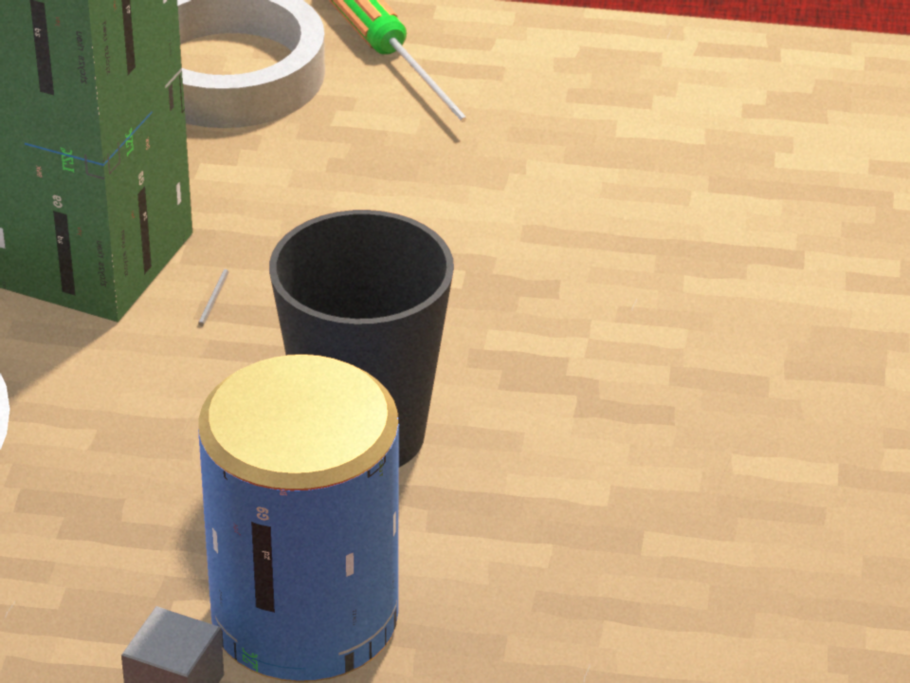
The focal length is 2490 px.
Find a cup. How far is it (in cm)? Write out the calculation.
Location: (369, 285)
Opposite edges: (279, 319), (439, 347)
Apparent span = √((439 - 279)² + (347 - 319)²) = 162 px
Physical span ≈ 6.7 cm
Distance = focal length × physical span / apparent span = 2490 × 6.7 / 162 = 103.0 cm
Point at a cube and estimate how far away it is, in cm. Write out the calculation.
Location: (173, 651)
Opposite edges: (129, 644), (221, 644)
Apparent span = 221 - 129 = 92 px
Physical span ≈ 3.5 cm
Distance = focal length × physical span / apparent span = 2490 × 3.5 / 92 = 94.7 cm
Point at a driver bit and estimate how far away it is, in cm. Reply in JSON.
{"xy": [213, 297], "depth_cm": 114.2}
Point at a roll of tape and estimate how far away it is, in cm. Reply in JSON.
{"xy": [259, 86], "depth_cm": 123.9}
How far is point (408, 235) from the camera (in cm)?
104.3
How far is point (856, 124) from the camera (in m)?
1.261
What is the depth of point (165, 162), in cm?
113.3
